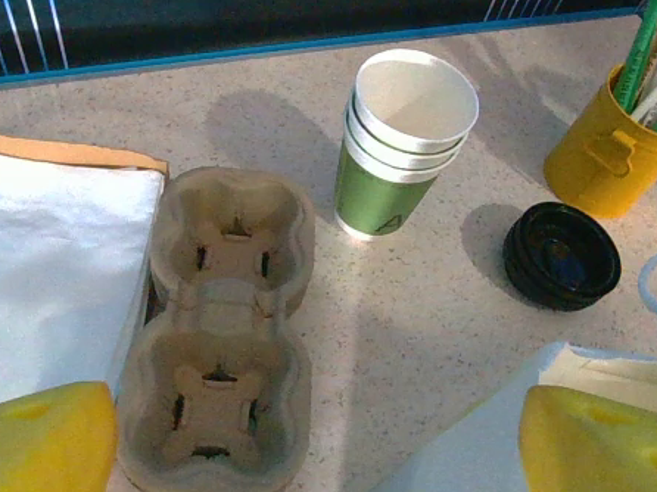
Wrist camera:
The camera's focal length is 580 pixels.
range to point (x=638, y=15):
31.0 inches
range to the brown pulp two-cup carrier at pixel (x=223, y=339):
13.6 inches
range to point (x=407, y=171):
15.6 inches
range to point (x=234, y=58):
23.0 inches
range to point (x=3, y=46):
19.9 inches
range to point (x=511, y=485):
6.1 inches
